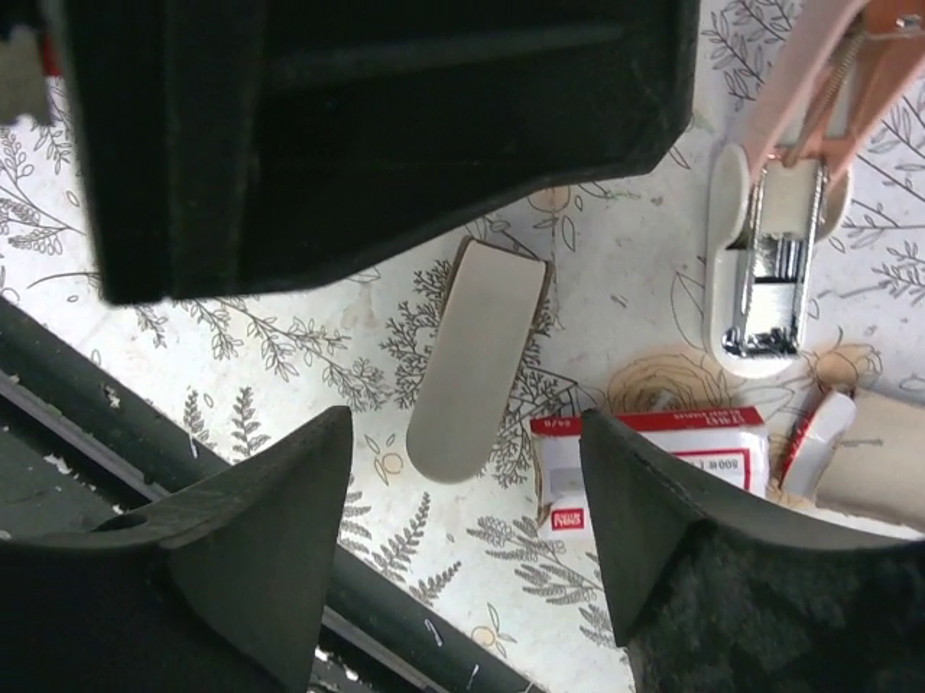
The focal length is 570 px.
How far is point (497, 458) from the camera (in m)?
0.190
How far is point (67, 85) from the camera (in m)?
0.032
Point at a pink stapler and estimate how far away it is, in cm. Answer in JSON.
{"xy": [849, 58], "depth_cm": 11.0}
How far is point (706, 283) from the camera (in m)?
0.170
